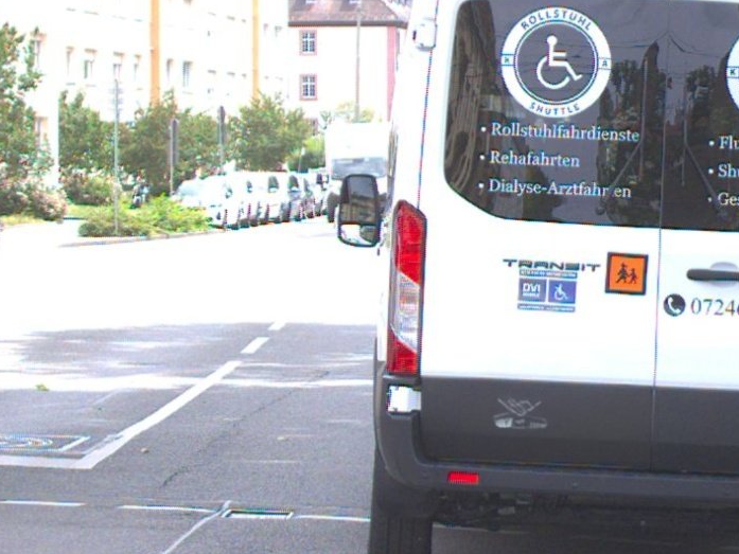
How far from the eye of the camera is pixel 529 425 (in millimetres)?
12647

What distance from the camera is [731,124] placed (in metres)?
12.7

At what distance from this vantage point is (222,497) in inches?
683

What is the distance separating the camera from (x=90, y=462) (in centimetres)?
1928

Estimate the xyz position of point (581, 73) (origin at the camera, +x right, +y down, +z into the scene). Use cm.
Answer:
(74, -71, 1267)

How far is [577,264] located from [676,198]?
0.42 meters

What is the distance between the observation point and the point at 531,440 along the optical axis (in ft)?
41.5

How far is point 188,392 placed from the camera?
85.2 ft

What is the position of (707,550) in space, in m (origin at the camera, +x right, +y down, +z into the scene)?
(1.27, 1.02, 13.70)

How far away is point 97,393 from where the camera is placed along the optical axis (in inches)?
1010

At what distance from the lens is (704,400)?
41.4ft

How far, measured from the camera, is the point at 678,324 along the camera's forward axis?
12.6 meters

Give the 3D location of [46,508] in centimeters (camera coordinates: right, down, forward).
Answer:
(-146, 104, 1653)
